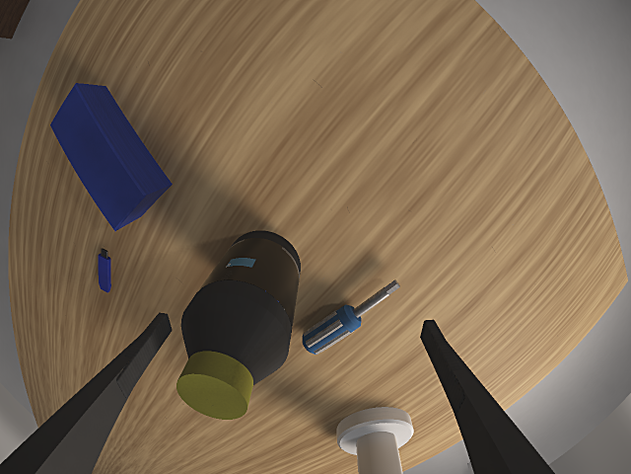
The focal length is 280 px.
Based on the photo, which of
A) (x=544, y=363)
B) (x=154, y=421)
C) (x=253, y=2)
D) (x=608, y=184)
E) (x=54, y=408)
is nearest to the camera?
(x=253, y=2)

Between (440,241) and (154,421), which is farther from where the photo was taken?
(154,421)

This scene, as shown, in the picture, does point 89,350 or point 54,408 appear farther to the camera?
point 54,408

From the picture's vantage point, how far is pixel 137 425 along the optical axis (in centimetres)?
31.5

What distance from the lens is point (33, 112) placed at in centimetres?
15.8

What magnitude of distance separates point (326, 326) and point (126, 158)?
0.601 feet

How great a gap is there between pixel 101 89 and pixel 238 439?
41.4 cm

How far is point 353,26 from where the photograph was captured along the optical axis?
0.147 metres

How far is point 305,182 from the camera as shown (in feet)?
0.605

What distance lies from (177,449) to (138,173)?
441mm

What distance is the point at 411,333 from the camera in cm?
22.7

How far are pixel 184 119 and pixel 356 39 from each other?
12.7 cm

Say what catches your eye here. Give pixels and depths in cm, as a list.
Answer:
- screwdriver [342, 322]: 20.0 cm
- bottle [240, 324]: 11.2 cm
- plug [105, 271]: 20.8 cm
- block [107, 154]: 14.1 cm

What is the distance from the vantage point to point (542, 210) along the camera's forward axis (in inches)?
7.29

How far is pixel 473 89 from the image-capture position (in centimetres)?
15.7

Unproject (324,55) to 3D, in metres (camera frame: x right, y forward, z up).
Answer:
(0.006, 0.155, 0.115)

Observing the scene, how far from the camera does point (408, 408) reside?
0.878 ft

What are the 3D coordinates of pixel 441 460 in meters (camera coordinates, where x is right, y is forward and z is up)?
(0.904, 1.453, -1.606)
